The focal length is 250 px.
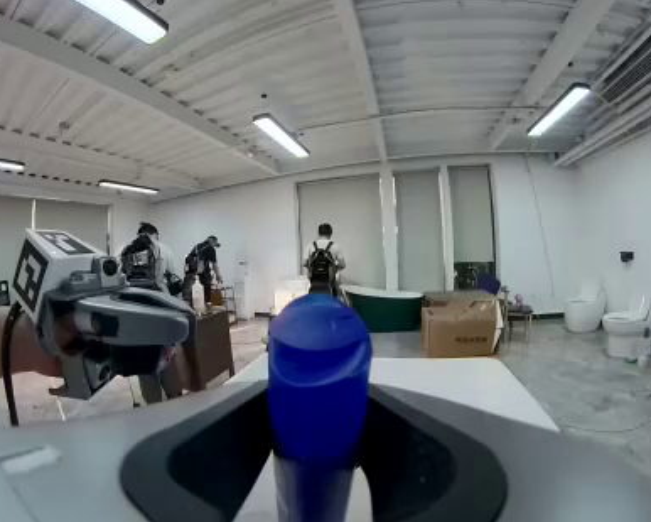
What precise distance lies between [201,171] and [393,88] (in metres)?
3.973

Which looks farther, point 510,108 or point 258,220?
point 258,220

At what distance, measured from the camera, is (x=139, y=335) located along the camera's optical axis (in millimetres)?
189

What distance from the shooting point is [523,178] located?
3.645m

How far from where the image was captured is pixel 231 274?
5161mm

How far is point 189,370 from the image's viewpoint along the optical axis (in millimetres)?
1884

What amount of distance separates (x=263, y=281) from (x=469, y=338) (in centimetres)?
375.3

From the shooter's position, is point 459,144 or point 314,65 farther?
point 459,144

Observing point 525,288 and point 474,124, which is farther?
point 525,288

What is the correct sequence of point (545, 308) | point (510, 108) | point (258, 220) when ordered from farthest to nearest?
point (258, 220), point (545, 308), point (510, 108)

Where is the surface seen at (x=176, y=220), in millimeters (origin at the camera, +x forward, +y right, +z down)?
(5606, -3645, -995)

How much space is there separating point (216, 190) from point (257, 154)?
1910 millimetres

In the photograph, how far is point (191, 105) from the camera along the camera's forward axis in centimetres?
240.2

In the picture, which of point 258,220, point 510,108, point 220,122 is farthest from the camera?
point 258,220

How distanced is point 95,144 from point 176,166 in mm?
1579

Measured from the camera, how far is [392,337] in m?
3.622

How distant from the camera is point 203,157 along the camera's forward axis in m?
4.027

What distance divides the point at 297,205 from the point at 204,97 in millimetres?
2716

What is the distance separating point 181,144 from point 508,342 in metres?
5.505

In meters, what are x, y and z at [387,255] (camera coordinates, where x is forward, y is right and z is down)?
(4.447, 1.095, -0.090)

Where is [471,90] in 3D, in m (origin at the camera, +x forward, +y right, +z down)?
(2.339, 1.662, -1.917)

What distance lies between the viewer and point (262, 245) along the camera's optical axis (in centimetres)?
500.1

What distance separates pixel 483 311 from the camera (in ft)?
8.398
